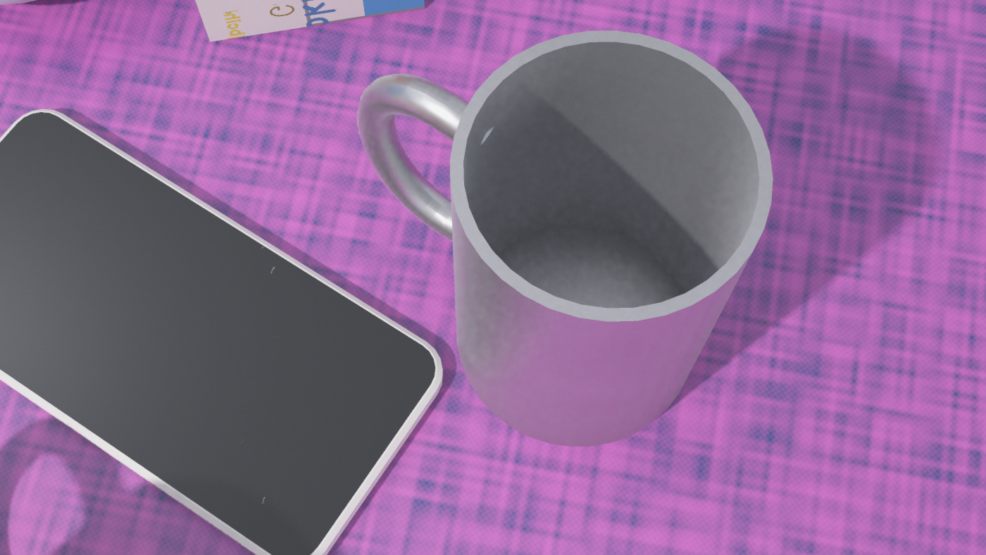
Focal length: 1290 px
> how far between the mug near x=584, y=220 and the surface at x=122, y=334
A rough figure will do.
14 centimetres
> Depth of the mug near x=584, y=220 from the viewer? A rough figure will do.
39 centimetres
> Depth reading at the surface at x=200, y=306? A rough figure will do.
38 centimetres
